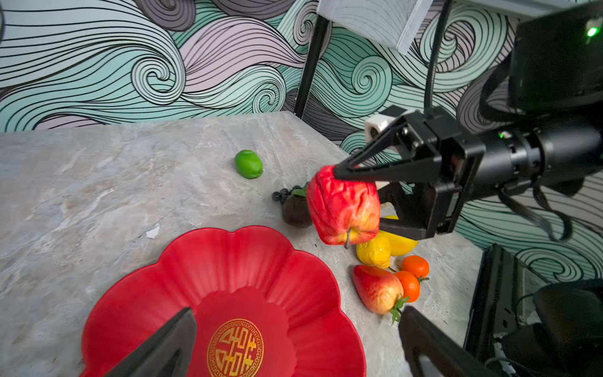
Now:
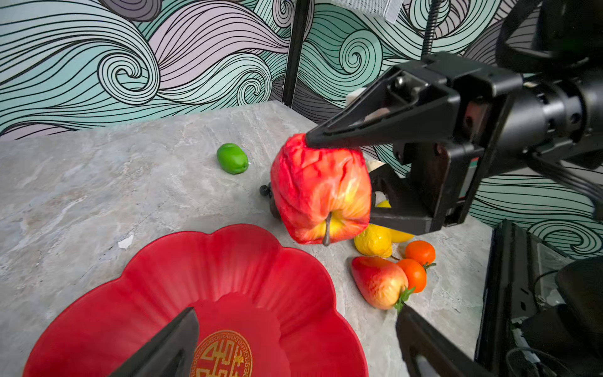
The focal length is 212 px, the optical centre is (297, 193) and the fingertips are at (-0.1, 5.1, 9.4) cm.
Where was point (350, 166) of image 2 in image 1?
[365, 196]
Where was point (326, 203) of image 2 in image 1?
[348, 222]
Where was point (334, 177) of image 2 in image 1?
[354, 204]
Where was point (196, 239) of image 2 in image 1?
[219, 236]
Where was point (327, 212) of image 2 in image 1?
[348, 227]
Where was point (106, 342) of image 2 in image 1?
[141, 318]
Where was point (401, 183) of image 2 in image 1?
[406, 200]
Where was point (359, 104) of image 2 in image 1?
[374, 146]
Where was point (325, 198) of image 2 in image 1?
[347, 218]
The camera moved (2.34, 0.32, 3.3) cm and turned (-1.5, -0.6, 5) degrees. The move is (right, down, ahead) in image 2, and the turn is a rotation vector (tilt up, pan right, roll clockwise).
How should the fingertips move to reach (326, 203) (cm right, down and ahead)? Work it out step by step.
In image 1: (348, 222)
Lens distortion: small
Corrected for the turn = (348, 222) rotated by (1.5, 0.6, -5) degrees = (352, 212)
Parallax in x = 352 − 326 = 26 px
Pixels from centre = 352 − 297 = 55 px
Depth = (focal length × move right − pixels from centre × move ahead) / parallax = (212 × 2.34 − 55 × 3.3) / 26 = (496.08 − 181.5) / 26 = 314.58 / 26 = 12.1 cm
Right of the camera = (x − centre x) × depth / focal length = (326 − 297) × 12.1 / 212 = 1.7 cm
Down from the camera = (y − centre y) × depth / focal length = (203 − 193) × 12.1 / 212 = 0.6 cm
Offset = (right, down, depth) − fingertips = (1.7, 0.6, 12.1) − (-0.1, 5.1, 9.4) = (1.8, -4.5, 2.7) cm
Would the fingertips close on that exact spot? no
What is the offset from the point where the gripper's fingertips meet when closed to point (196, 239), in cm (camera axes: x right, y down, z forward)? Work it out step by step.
In image 1: (219, 236)
Lens distortion: small
Corrected for the turn = (219, 236) rotated by (1.5, 0.6, -5) degrees = (226, 237)
Parallax in x = 226 − 196 = 30 px
Pixels from centre = 226 − 297 = -71 px
Depth = (focal length × move right − pixels from centre × move ahead) / parallax = (212 × 2.34 − (-71) × 3.3) / 30 = (496.08 − (-234.3)) / 30 = 730.38 / 30 = 24.3 cm
Right of the camera ≈ -11.5 cm
Down from the camera ≈ 4.9 cm
Offset = (right, down, depth) − fingertips = (-11.5, 4.9, 24.3) − (-0.1, 5.1, 9.4) = (-11.4, -0.2, 14.9) cm
Would the fingertips close on that exact spot? no
